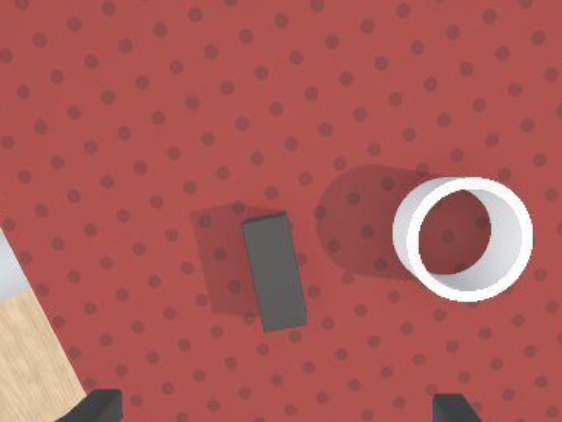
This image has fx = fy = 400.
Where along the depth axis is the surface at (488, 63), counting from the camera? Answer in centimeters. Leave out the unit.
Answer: 31.3
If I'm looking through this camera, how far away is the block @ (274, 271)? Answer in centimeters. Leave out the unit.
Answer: 30.4
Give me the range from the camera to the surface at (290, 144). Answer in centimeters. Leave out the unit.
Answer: 32.9
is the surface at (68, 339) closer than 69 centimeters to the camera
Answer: Yes
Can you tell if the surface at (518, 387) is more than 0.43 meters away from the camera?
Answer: No
